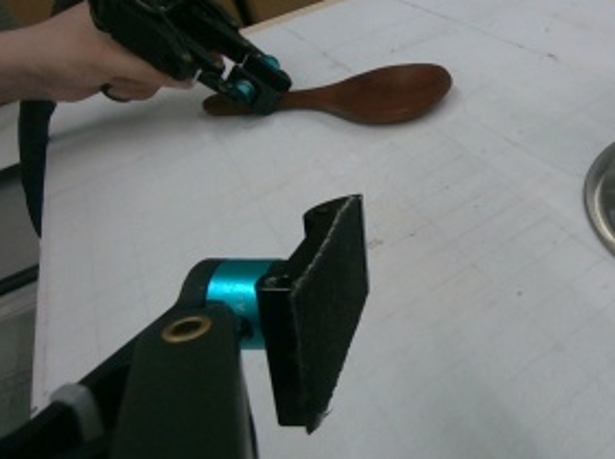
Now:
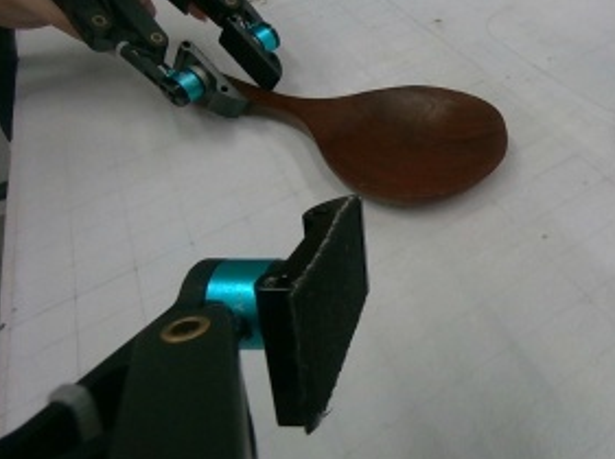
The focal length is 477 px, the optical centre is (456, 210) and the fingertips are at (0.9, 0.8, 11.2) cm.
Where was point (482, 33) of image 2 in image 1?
[460, 113]
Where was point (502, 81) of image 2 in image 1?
[478, 155]
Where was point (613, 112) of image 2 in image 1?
[578, 176]
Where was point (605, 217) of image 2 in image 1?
[572, 271]
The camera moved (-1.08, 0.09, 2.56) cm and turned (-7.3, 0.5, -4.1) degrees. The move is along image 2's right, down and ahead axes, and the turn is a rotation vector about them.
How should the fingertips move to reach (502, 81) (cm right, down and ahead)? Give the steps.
In image 1: (478, 155)
Lens distortion: small
Without the rotation = (478, 155) rotated by (7.3, -0.5, 4.1) degrees = (480, 94)
Parallax in x = 480 − 502 = -22 px
Pixels from centre = 480 − 456 = 24 px
Depth = (focal length × move right − pixels from centre × move ahead) ÷ parallax = (477 × (-1.08) − 24 × 2.56) ÷ (-22) = (-515.16 − 61.44) ÷ (-22) = -576.6 ÷ (-22) = 26.2 cm
Right of the camera = (x − centre x) × depth ÷ focal length = (502 − 456) × 26.2 ÷ 477 = 2.5 cm
Down from the camera = (y − centre y) × depth ÷ focal length = (81 − 210) × 26.2 ÷ 477 = -7.1 cm
Offset = (right, down, depth) − fingertips = (2.5, -7.1, 26.2) − (0.9, 0.8, 11.2) = (1.6, -7.9, 15.0) cm
Would the fingertips close on that exact spot? no
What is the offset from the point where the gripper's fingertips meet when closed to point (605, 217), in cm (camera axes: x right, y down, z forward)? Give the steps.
In image 1: (572, 271)
Lens distortion: small
Without the rotation = (572, 271) rotated by (7.3, -0.5, 4.1) degrees = (564, 218)
Parallax in x = 564 − 605 = -41 px
Pixels from centre = 564 − 456 = 108 px
Depth = (focal length × move right − pixels from centre × move ahead) ÷ parallax = (477 × (-1.08) − 108 × 2.56) ÷ (-41) = (-515.16 − 276.48) ÷ (-41) = -791.64 ÷ (-41) = 19.3 cm
Right of the camera = (x − centre x) × depth ÷ focal length = (605 − 456) × 19.3 ÷ 477 = 6.0 cm
Down from the camera = (y − centre y) × depth ÷ focal length = (217 − 210) × 19.3 ÷ 477 = 0.3 cm
Offset = (right, down, depth) − fingertips = (6.0, 0.3, 19.3) − (0.9, 0.8, 11.2) = (5.1, -0.5, 8.1) cm
Would the fingertips close on that exact spot? no
